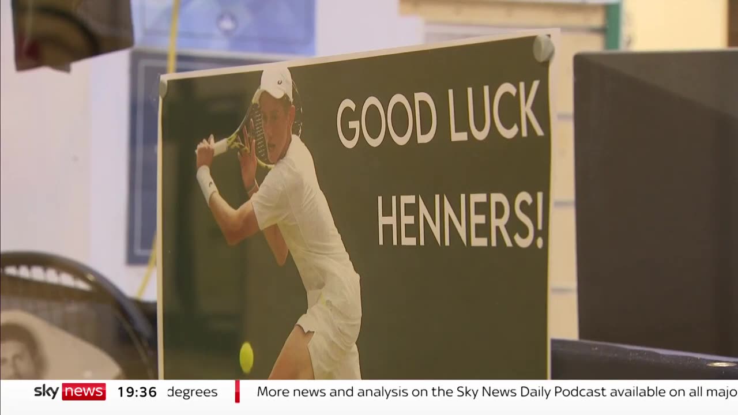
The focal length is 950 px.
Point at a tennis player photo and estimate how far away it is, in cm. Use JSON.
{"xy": [357, 213], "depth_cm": 60.5}
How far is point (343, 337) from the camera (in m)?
0.613
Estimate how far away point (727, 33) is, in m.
0.737
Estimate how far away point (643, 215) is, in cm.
65.1
